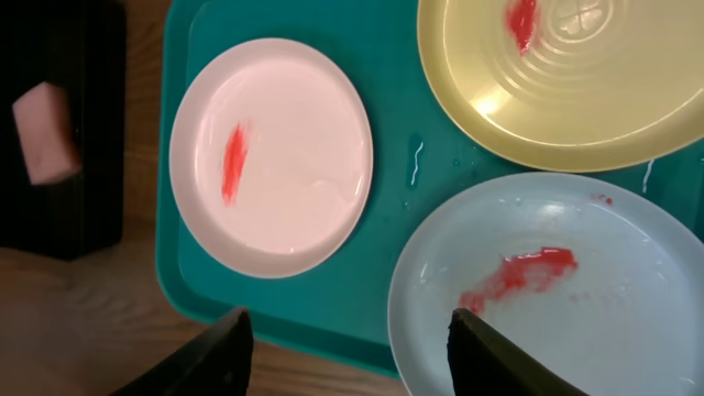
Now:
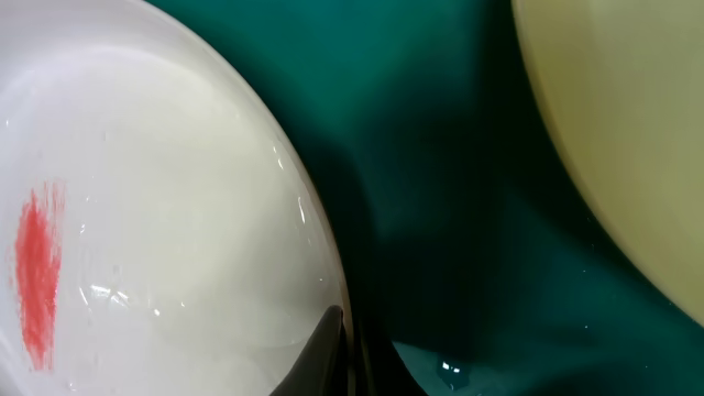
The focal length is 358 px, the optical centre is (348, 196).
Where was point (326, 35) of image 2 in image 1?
[371, 60]
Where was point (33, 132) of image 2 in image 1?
[248, 96]
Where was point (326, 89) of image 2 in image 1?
[370, 78]
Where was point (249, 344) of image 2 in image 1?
[333, 178]
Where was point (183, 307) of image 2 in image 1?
[306, 165]
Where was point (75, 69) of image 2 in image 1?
[272, 71]
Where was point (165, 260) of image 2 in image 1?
[301, 145]
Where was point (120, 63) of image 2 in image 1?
[292, 68]
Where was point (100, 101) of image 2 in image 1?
[281, 83]
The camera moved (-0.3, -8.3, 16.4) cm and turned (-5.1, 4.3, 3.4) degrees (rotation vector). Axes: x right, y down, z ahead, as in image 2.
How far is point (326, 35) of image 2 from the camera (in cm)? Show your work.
Match in image 1: (371, 60)
Lens distortion: small
With the camera's turn undone = (371, 60) rotated by (5.1, -4.3, -3.4) degrees = (335, 22)
Shift in y = 22 - 35 = -13 px
Pixels from centre = 22 - 196 = -174 px
Depth = (focal length × move down - pixels from centre × move ahead) / shift = (358 × (-8.3) - (-174) × 16.4) / (-13) = (-2971.4 - (-2853.6)) / (-13) = -117.8 / (-13) = 9.1 cm
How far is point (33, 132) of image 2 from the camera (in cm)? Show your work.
Match in image 1: (248, 96)
Lens distortion: small
With the camera's turn undone = (248, 96) rotated by (5.1, -4.3, -3.4) degrees = (208, 65)
Shift in x = 208 - 33 = 175 px
Pixels from centre = 208 - 348 = -140 px
Depth = (focal length × move right - pixels from centre × move ahead) / shift = (358 × (-0.3) - (-140) × 16.4) / 175 = (-107.4 - (-2296)) / 175 = 2188.6 / 175 = 12.5 cm
